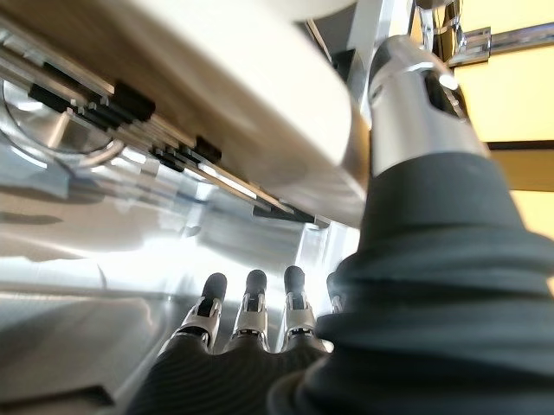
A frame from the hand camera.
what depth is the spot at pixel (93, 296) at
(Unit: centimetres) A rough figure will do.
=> 29 cm
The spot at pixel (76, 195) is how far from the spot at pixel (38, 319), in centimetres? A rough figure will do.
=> 12 cm
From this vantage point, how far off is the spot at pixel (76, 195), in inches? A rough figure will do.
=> 10 in
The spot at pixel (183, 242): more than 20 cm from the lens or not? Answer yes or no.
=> yes
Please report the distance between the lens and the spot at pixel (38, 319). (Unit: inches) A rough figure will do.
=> 10 in
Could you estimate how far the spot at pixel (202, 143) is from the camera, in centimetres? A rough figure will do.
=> 13 cm
